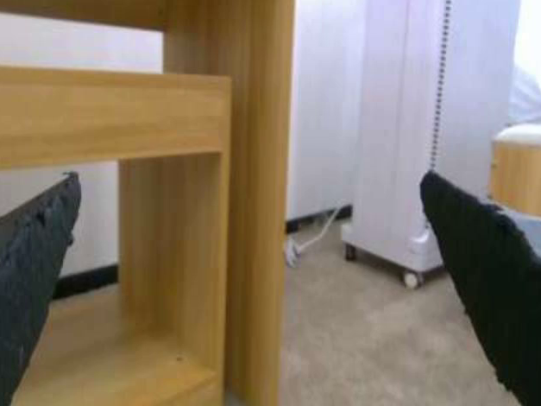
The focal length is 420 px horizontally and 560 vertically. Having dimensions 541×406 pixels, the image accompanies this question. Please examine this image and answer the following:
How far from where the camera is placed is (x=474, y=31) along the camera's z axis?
54.39 inches

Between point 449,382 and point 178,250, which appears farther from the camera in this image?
point 449,382

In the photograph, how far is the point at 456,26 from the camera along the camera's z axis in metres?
1.311

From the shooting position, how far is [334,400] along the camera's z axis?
3.144 ft

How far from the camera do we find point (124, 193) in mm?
962

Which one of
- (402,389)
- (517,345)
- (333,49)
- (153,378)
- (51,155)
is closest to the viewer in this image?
(517,345)

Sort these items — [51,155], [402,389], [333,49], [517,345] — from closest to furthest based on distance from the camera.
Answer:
[517,345]
[51,155]
[402,389]
[333,49]

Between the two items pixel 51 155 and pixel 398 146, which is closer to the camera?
pixel 51 155

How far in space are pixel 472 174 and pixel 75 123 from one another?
143.2cm

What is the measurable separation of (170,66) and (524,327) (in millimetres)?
927

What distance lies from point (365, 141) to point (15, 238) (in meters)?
1.480

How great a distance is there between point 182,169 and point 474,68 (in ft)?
3.522

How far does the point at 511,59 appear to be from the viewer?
1.586 m

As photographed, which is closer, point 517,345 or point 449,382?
point 517,345

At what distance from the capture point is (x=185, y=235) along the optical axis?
2.643 ft

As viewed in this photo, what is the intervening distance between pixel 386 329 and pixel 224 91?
830 mm

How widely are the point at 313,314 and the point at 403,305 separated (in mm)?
343

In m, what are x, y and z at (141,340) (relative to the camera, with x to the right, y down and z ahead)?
(-0.270, 0.216, 0.854)

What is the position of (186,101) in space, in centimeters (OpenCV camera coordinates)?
(-13.2, -11.9, 64.5)

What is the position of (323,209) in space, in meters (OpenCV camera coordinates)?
(0.251, 0.024, 2.117)

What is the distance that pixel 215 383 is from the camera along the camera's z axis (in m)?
0.810

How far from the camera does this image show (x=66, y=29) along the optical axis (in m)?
1.076

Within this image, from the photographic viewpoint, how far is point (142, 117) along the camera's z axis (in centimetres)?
59.4
